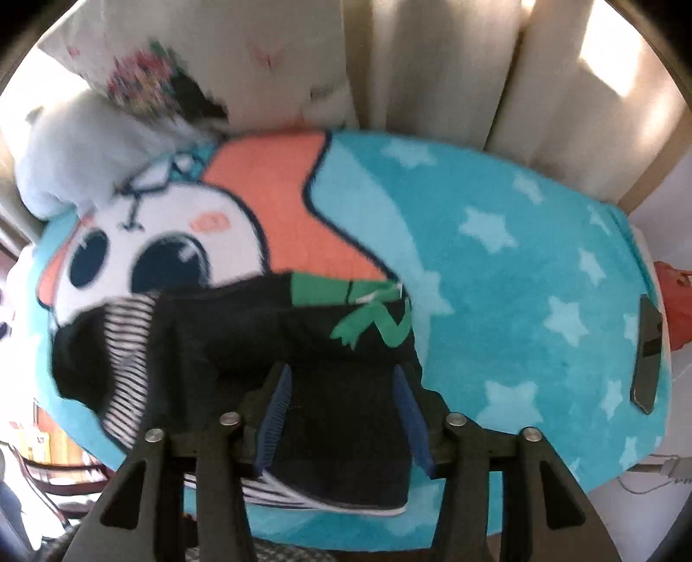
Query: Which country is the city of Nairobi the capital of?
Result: Nairobi is the capital of Kenya.
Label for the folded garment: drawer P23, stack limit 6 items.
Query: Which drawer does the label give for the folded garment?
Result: Drawer P23
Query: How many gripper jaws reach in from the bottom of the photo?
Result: There are two gripper jaws.
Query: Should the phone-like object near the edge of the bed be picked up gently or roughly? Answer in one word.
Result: Gently
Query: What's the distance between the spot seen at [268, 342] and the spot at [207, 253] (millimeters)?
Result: 120
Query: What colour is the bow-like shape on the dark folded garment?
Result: The bow-like shape is green.
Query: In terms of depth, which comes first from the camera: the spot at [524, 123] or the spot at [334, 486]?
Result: spot at [334, 486]
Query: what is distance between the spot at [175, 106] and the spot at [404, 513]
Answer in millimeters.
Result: 417
